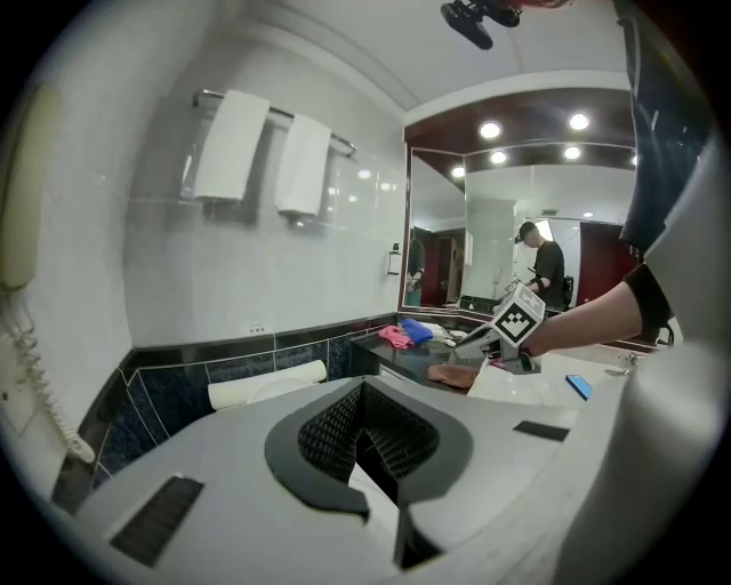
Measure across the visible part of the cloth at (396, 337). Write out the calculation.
Actual size ≈ 15.2 cm
Opposite edges: (383, 328), (408, 346)
Apparent size = √((408 − 383)² + (346 − 328)²) = 31 px
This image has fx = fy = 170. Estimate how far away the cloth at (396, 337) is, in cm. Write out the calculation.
Depth = focal length × actual size ÷ apparent size = 170 × 15.2 ÷ 31 = 83.4 cm
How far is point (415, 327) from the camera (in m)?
0.814
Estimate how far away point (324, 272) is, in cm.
65.9
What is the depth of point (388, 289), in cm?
93.8
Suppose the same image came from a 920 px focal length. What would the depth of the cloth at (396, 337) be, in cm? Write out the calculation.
Depth = focal length × actual size ÷ apparent size = 920 × 15.2 ÷ 31 = 451.1 cm
